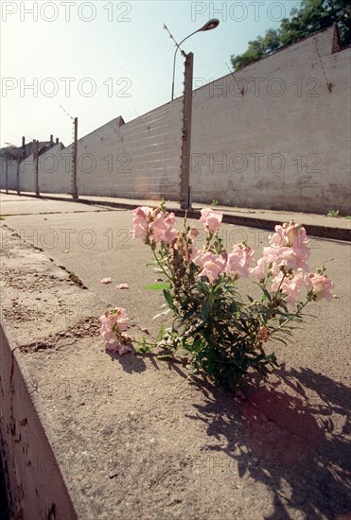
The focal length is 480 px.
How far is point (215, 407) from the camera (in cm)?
89.7
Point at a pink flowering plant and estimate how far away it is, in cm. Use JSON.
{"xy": [219, 298], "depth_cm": 92.0}
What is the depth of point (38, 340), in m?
1.013
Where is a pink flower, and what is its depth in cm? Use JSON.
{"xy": [288, 248], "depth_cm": 90.8}
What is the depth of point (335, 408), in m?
0.932
